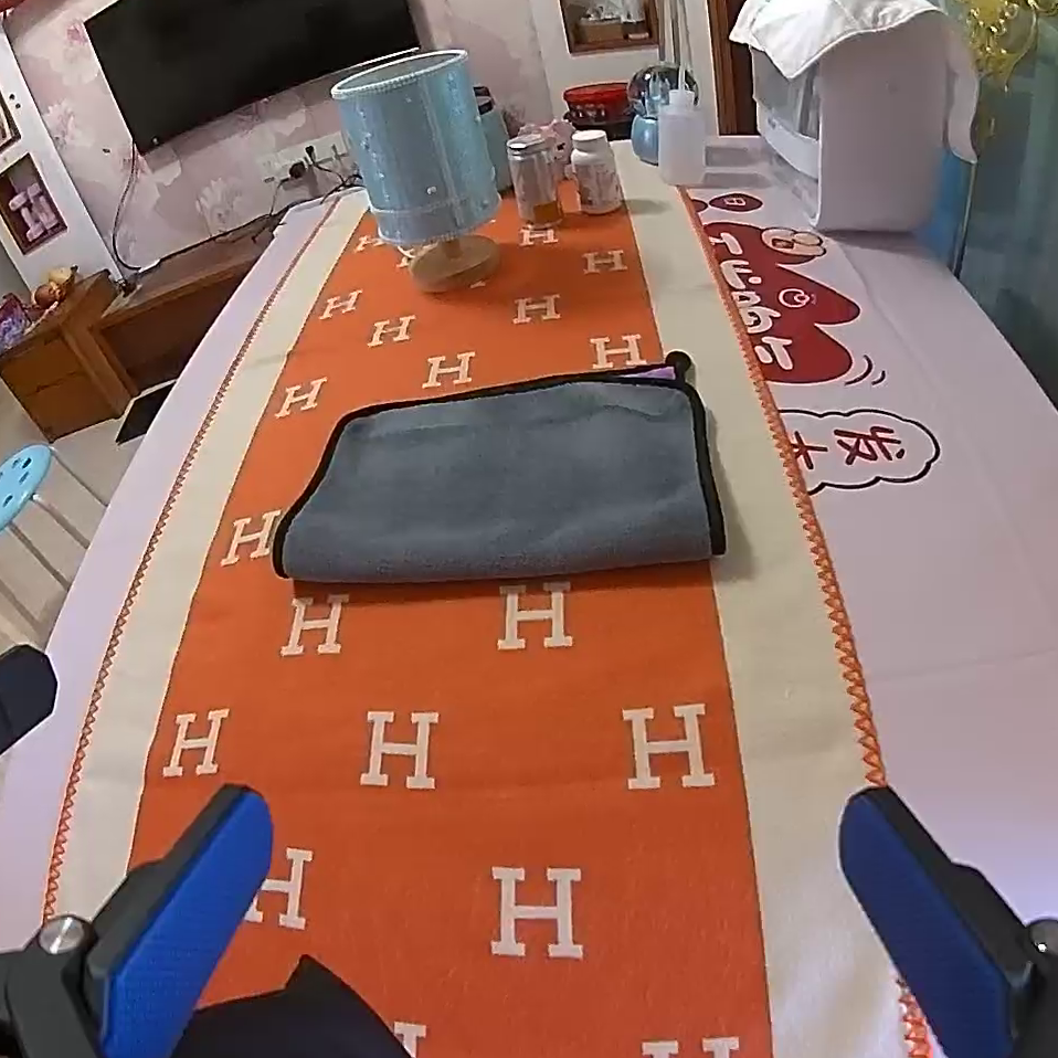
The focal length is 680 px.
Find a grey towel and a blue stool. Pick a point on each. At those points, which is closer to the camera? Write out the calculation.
Grey towel: pixel (556, 474), depth ~ 45.4 cm
Blue stool: pixel (10, 488), depth ~ 119.8 cm
Comparison: 45.4 < 119.8
Closer: grey towel
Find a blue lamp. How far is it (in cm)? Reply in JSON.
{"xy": [409, 115], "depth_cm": 48.7}
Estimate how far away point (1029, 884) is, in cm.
25.9
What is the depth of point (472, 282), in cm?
66.7
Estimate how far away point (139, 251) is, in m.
2.089
